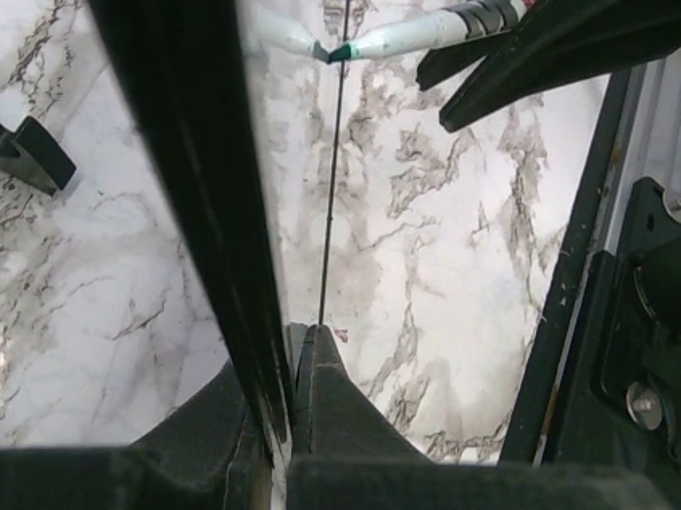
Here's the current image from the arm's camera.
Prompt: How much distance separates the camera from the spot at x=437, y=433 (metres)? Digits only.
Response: 0.321

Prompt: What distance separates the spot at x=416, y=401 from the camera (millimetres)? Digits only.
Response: 322

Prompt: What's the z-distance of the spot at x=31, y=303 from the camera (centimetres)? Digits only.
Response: 24.9

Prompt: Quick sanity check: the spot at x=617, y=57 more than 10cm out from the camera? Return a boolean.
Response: true

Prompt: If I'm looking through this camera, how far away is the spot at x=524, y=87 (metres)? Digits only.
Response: 0.207

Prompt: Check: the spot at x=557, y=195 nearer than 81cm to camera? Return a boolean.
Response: true

